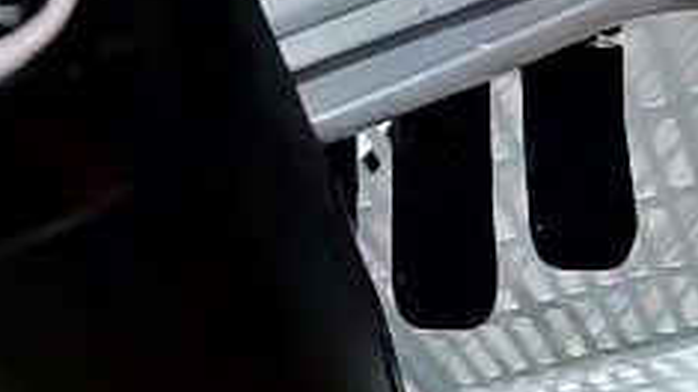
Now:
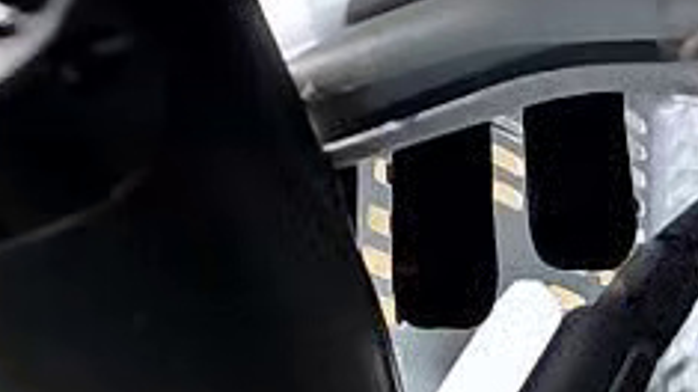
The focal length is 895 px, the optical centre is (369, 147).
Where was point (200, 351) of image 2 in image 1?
on the gripper
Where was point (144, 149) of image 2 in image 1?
on the gripper
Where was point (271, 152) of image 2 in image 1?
on the gripper
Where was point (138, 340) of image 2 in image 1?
on the gripper
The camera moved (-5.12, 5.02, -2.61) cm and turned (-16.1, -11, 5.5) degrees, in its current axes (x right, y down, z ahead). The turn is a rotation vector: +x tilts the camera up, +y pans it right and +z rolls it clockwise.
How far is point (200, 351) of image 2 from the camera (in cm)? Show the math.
In image 1: it moves with the camera, so can't triangulate
Depth ≈ 7.5 cm
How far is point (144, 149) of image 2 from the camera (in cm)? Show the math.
In image 1: it moves with the camera, so can't triangulate
Depth ≈ 6.1 cm
